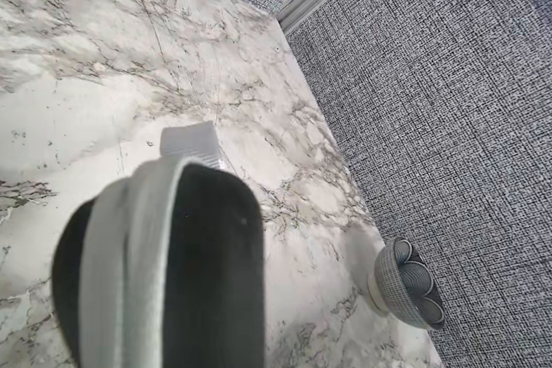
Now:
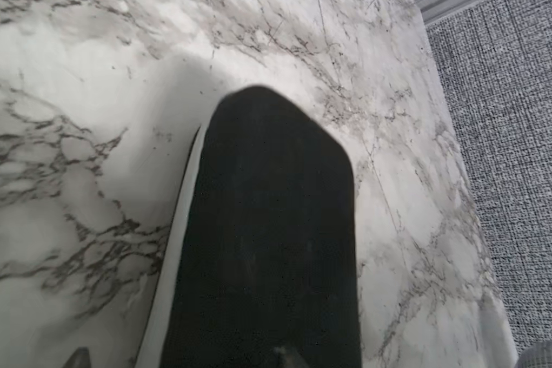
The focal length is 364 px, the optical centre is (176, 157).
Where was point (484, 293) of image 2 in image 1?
[350, 221]
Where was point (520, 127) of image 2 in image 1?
[367, 92]
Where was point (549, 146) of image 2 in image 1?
[388, 102]
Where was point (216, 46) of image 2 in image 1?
[59, 78]
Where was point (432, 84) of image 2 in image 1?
[290, 73]
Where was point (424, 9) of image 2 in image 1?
[282, 18]
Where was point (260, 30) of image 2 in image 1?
[98, 63]
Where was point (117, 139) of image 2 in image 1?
out of view
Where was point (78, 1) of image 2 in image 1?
out of view
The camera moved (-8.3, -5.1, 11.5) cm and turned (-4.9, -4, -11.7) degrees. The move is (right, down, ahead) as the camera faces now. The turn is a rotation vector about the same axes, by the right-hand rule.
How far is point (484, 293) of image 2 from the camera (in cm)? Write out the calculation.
Same point in image 1: (350, 221)
Lens distortion: small, but non-square pixels can throw off triangulation
Depth by eye ≈ 44.2 cm
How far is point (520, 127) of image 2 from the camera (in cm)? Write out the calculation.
Same point in image 1: (367, 92)
Lens distortion: small
Corrected for the turn = (367, 92) rotated by (4.9, 4, 11.7) degrees = (417, 102)
Parallax in x = 417 - 520 = -103 px
Pixels from centre = 417 - 176 = 241 px
Depth = (focal length · move right - pixels from centre · move ahead) / parallax = (364 · (-8.3) - 241 · 11.5) / (-103) = (-3021.2 - 2771.5) / (-103) = -5792.7 / (-103) = 56.2 cm
